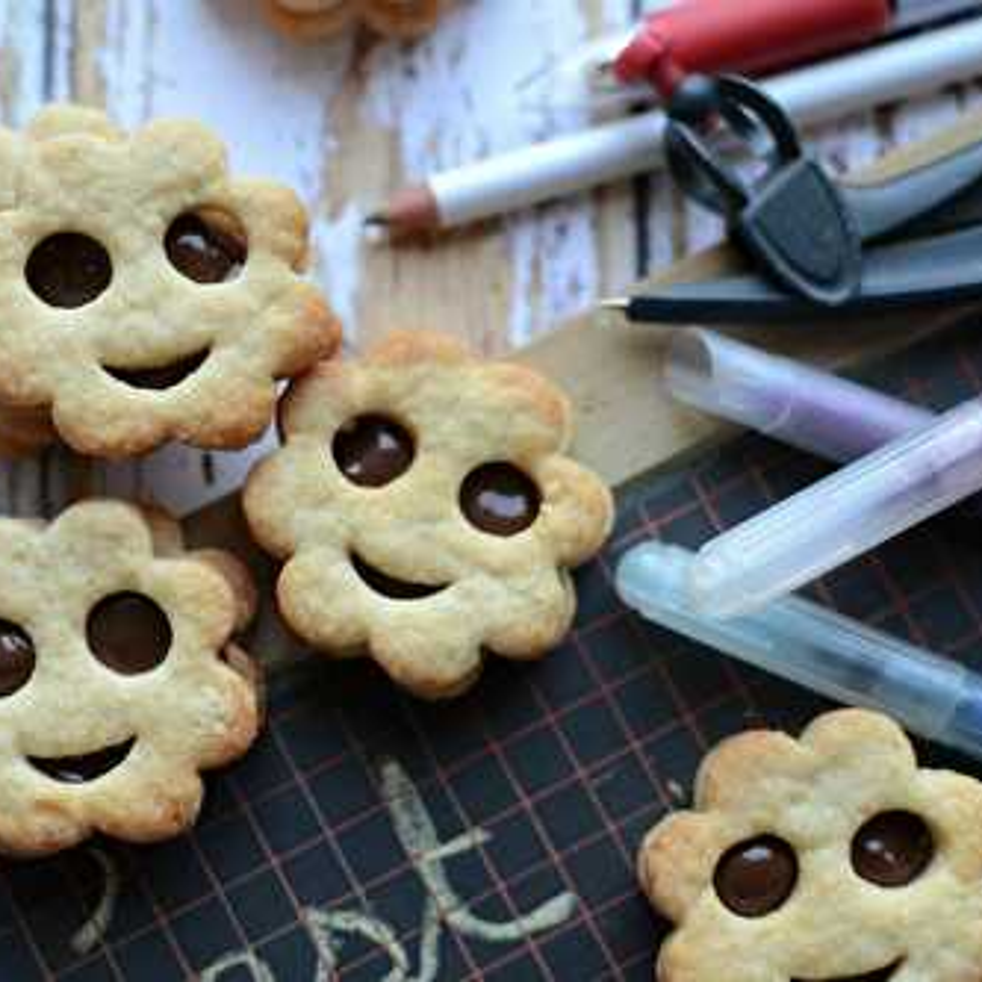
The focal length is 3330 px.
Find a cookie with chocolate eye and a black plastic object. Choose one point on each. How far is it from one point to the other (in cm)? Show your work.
Cookie with chocolate eye: pixel (75, 676), depth ≈ 44.0 cm
Black plastic object: pixel (771, 196), depth ≈ 45.5 cm
Gap across the image ≈ 11.5 cm
Depth gap = 45.5 - 44.0 = 1.5 cm
Total distance = √(gap across the image² + depth gap²) = √(11.5² + 1.5²) = 11.6 cm
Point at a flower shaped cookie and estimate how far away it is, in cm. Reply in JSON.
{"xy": [143, 293], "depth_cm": 44.1}
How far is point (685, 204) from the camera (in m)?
0.476
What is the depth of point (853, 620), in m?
0.461
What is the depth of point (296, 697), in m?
0.457
